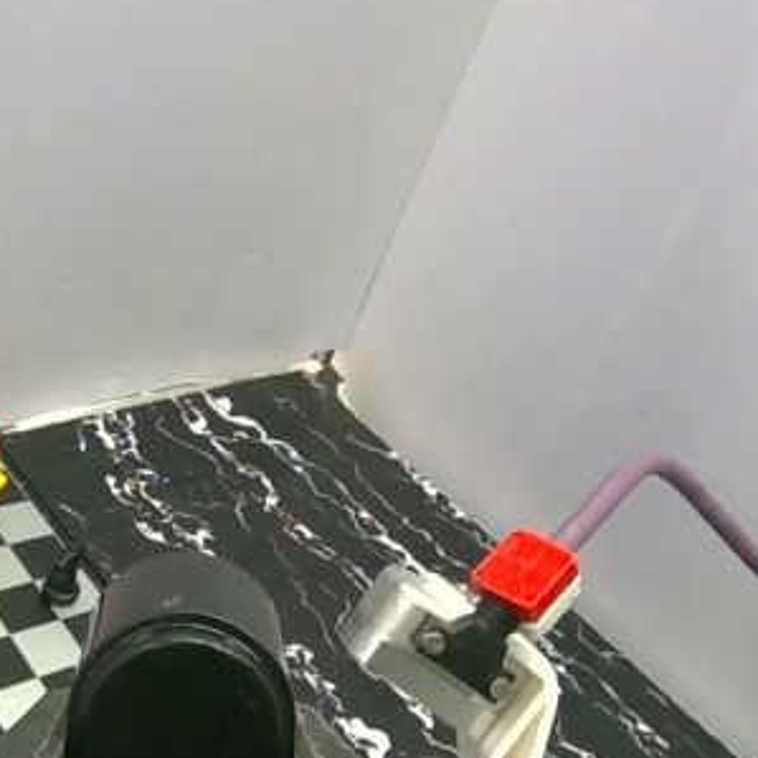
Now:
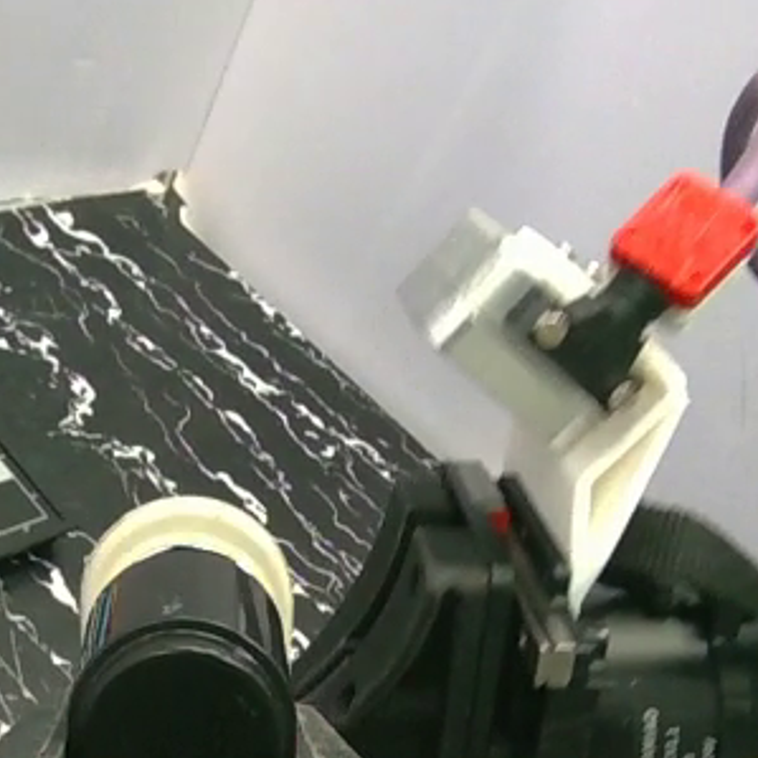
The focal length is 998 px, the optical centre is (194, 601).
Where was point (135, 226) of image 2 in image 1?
[293, 409]
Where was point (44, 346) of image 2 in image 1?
[200, 538]
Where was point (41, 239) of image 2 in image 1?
[200, 426]
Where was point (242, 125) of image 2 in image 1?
[402, 306]
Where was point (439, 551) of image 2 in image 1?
moved
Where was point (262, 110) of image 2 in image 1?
[423, 291]
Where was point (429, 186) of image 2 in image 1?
[603, 367]
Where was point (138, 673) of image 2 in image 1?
moved
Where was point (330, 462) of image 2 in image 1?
hidden
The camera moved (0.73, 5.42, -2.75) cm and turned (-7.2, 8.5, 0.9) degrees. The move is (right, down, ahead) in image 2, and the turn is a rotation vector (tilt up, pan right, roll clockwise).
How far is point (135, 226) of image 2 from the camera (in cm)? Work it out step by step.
Match in image 1: (293, 409)
Lens distortion: small
With the camera's turn undone = (293, 409) rotated by (7.2, -8.5, -0.9) degrees = (141, 275)
Disparity in y = 275 − 226 = 49 px
Pixels from centre = 275 − 601 = -326 px
Depth = (focal length × move down − pixels from centre × move ahead) / disparity = (998 × 5.42 − (-326) × (-2.75)) / 49 = (5409.16 − 896.5) / 49 = 4512.66 / 49 = 92.1 cm
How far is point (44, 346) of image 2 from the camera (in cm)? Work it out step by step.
Match in image 1: (200, 538)
Lens distortion: small
With the camera's turn undone = (200, 538) rotated by (7.2, -8.5, -0.9) degrees = (48, 410)
Disparity in y = 410 − 346 = 64 px
Pixels from centre = 410 − 601 = -191 px
Depth = (focal length × move down − pixels from centre × move ahead) / disparity = (998 × 5.42 − (-191) × (-2.75)) / 64 = (5409.16 − 525.25) / 64 = 4883.91 / 64 = 76.3 cm
